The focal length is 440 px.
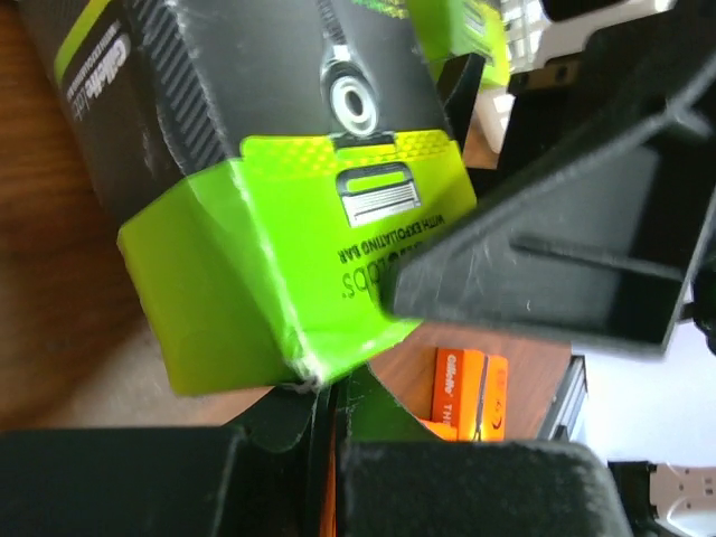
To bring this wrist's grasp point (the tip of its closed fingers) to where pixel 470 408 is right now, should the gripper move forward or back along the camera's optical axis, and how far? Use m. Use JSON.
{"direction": "forward", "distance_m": 0.190}

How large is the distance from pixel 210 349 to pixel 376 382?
38mm

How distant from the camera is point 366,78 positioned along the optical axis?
116mm

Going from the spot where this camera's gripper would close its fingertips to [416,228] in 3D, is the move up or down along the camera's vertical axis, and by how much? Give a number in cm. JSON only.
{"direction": "up", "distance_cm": 3.6}

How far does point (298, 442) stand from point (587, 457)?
0.043m

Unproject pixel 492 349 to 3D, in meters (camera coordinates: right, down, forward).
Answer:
(0.131, 0.080, 0.448)

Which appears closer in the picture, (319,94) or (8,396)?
(319,94)

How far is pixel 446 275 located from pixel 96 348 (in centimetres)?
12.2

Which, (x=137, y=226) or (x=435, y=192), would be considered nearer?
(x=137, y=226)

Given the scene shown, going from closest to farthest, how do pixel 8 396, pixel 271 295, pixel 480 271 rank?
pixel 271 295
pixel 480 271
pixel 8 396

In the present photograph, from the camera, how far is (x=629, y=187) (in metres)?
0.118

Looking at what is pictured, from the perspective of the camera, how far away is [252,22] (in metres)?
0.092

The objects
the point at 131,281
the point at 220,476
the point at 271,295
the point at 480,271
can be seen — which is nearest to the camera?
the point at 220,476

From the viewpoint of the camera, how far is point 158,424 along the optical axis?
170mm

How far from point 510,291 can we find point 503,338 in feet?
1.277

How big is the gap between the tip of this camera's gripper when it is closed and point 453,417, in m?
0.210

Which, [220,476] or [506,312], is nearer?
[220,476]

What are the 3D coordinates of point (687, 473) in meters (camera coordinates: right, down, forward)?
(0.355, 0.222, 0.475)

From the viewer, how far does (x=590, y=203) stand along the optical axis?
4.51 inches

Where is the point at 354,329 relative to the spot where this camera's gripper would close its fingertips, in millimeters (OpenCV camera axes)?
(6, -12, -51)

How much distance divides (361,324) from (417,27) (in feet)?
0.659

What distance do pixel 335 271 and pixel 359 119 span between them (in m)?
0.042

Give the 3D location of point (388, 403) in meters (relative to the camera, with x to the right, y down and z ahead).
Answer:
(0.005, 0.026, 0.088)

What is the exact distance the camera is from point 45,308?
0.136m

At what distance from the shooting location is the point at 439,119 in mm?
139

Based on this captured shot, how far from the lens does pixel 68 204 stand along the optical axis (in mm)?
142

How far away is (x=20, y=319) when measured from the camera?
131 mm
